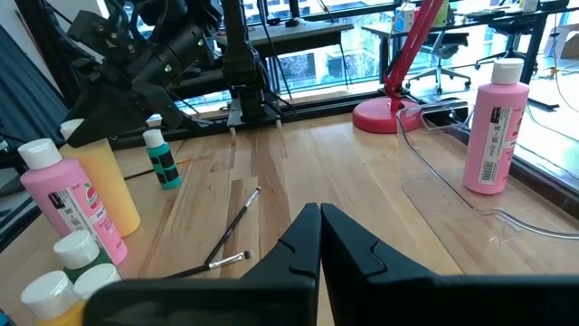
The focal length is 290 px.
deeper of the surface at (506,164) and the surface at (348,231): The surface at (506,164)
depth reading for the surface at (436,62): 329.8 cm
the surface at (444,63) camera depth: 347.7 cm
